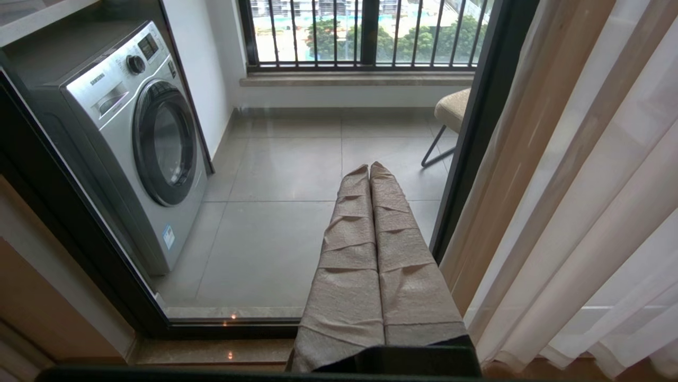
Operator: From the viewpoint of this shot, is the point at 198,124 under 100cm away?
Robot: no
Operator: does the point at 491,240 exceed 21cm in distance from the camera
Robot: yes
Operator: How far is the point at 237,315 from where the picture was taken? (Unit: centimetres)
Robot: 108.8cm
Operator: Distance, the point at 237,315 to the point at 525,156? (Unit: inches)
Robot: 38.7in
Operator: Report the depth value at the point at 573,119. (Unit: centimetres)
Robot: 37.2cm
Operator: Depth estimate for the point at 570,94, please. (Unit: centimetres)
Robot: 34.8cm
